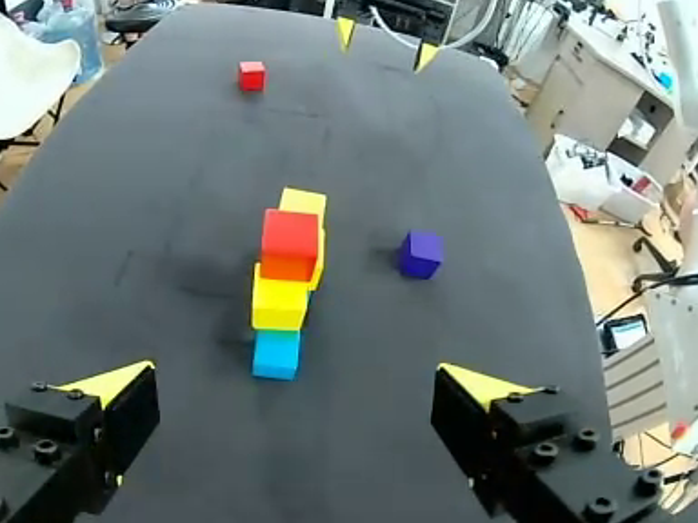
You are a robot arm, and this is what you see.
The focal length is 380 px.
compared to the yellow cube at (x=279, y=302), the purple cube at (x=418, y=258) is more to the right in this shot.
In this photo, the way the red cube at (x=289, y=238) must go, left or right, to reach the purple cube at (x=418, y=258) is right.
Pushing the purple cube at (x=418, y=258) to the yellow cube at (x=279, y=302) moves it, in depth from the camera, closer
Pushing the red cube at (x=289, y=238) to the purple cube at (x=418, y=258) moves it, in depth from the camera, farther
